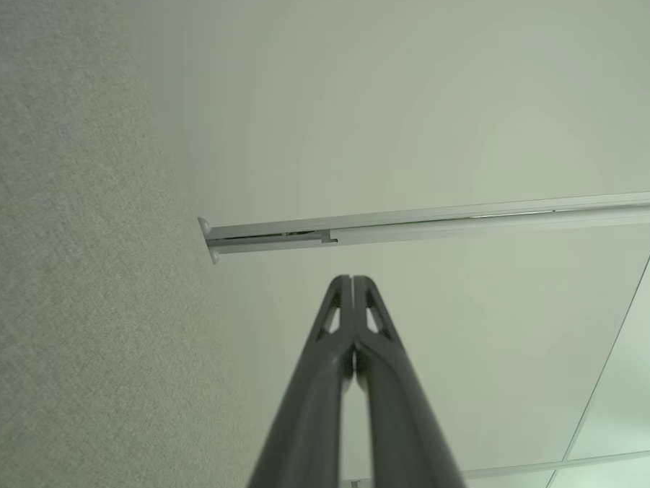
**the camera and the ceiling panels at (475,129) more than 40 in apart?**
nope

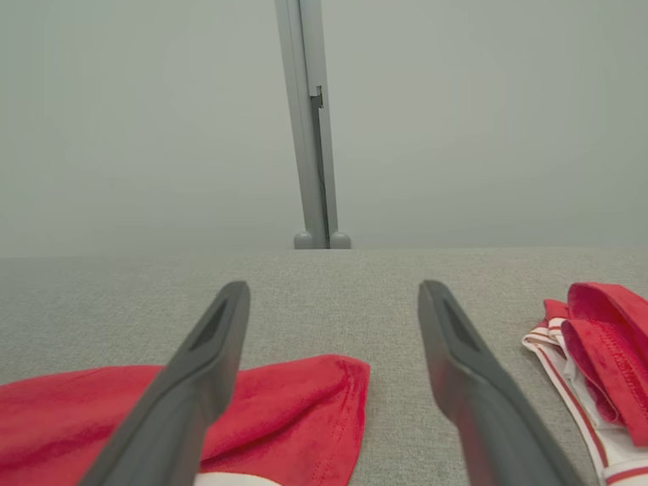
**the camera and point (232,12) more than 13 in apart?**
yep

